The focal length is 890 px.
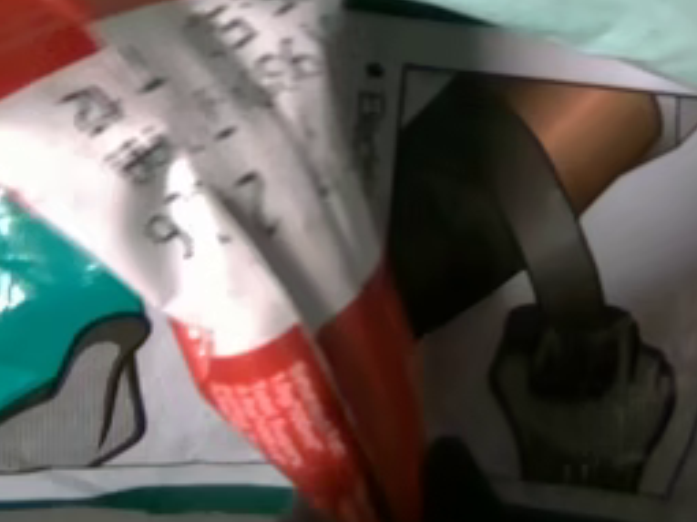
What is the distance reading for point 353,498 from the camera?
0.075 meters

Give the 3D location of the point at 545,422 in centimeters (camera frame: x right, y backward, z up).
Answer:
(2.2, -10.1, -1.8)

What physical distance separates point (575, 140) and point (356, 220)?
2.9cm

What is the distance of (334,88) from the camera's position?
7.0 cm

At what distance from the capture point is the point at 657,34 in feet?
0.230

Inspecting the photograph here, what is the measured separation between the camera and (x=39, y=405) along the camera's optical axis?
98 mm

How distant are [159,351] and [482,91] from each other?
0.043 m

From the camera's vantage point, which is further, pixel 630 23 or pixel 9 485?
pixel 9 485

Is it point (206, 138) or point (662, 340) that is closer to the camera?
point (206, 138)

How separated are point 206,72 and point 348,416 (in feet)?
0.097

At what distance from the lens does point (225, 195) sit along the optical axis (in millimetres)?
66

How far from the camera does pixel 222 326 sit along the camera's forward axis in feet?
0.223

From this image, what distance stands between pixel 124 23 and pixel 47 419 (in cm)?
5.2

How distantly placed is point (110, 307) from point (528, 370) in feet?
0.146

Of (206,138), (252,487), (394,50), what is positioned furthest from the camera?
(252,487)

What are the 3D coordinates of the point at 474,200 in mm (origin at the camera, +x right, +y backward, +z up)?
(13, -90, 6)

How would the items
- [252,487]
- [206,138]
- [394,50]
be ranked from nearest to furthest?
[206,138]
[394,50]
[252,487]

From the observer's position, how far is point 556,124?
0.088m

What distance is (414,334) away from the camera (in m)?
0.095

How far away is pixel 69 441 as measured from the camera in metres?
0.101

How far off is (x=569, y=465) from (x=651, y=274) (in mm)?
26

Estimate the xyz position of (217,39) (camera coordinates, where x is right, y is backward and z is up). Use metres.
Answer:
(-0.010, -0.066, 0.017)

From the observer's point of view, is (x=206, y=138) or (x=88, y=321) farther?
(x=88, y=321)
